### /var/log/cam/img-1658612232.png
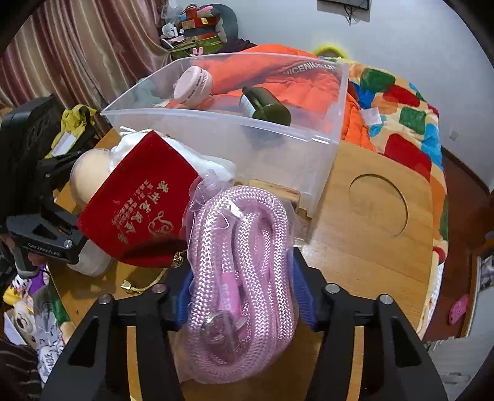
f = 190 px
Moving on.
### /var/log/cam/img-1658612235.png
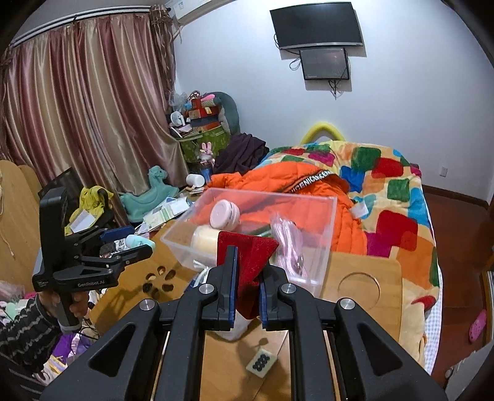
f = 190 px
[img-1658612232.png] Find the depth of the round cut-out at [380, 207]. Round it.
14 cm
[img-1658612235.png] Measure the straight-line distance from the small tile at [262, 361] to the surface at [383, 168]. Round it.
81 cm
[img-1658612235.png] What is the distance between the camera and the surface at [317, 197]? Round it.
30 cm
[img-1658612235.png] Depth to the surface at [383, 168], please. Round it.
64 cm
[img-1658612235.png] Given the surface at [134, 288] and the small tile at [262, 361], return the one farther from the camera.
The surface at [134, 288]
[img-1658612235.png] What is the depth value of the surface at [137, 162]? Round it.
171 cm
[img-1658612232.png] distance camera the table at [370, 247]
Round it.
13 cm
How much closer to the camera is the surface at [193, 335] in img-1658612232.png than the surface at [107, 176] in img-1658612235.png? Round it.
135 cm
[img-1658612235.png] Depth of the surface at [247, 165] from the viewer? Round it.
107 cm
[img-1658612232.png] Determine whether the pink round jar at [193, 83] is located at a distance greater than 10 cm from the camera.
Yes
